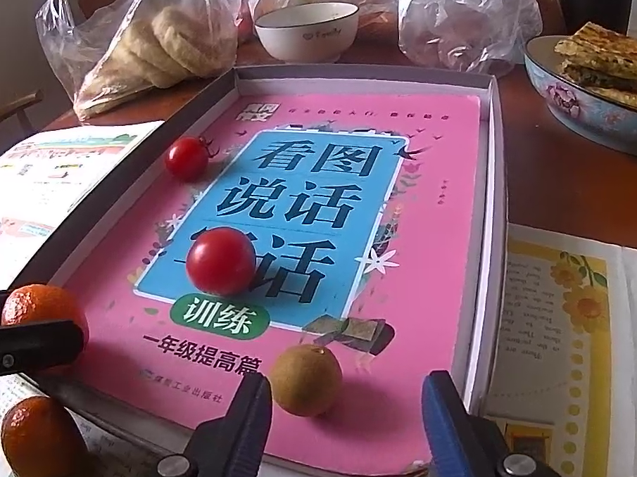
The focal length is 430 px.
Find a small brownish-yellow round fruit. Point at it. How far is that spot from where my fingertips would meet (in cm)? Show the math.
Where the fingertips would meet: at (353, 390), depth ≈ 12.9 cm
Small brownish-yellow round fruit: at (305, 377), depth ≈ 13.6 cm
Ahead = object depth − fingertip depth = 13.6 − 12.9 = 0.7 cm
Right of the fingertips ≈ -1.5 cm
Down from the fingertips ≈ -0.2 cm
Total distance = √(ahead² + right² + down²) = √(0.7² + (-1.5)² + (-0.2)²) = 1.7 cm
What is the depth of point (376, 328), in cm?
17.8
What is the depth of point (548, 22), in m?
0.42
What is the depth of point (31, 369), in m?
0.13
